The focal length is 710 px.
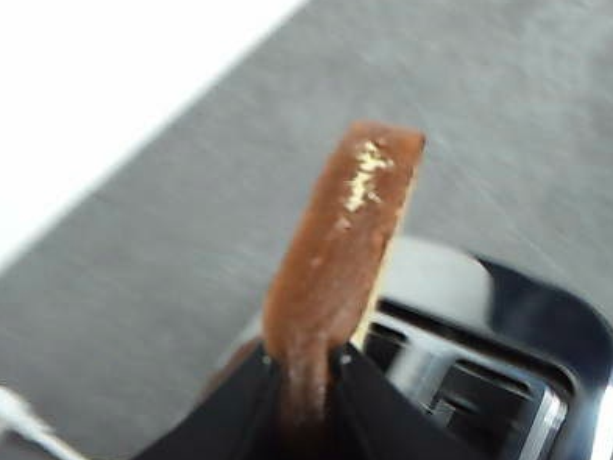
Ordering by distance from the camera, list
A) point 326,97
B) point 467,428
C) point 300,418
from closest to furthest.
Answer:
point 300,418
point 467,428
point 326,97

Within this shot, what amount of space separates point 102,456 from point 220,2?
0.497m

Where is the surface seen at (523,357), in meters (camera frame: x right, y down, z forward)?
(0.088, 0.052, 0.288)

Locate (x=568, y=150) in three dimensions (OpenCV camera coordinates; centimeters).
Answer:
(23.3, -7.1, 63.2)

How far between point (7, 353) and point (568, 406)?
18.44 inches

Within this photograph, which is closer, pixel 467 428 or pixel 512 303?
pixel 467 428

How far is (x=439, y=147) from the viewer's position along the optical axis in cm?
66.7

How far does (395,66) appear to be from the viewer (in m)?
0.767

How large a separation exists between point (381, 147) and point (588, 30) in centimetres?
70.5

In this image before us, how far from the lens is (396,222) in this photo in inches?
5.08

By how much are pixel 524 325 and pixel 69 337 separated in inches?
16.10

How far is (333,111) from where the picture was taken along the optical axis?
73.0 centimetres

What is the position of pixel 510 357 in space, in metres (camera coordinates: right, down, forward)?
(0.084, 0.052, 0.292)

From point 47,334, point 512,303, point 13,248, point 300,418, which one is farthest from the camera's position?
point 13,248

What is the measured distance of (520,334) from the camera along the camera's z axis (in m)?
0.294

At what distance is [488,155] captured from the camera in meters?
0.646

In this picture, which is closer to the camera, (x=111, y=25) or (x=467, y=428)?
(x=467, y=428)

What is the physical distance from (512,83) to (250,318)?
365 millimetres

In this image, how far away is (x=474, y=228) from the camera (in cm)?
58.9

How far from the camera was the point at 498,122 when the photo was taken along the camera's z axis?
67.5 cm

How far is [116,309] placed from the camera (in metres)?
0.596

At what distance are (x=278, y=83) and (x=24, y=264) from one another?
1.072 feet

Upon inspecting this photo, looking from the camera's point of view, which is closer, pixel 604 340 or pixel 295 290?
pixel 295 290
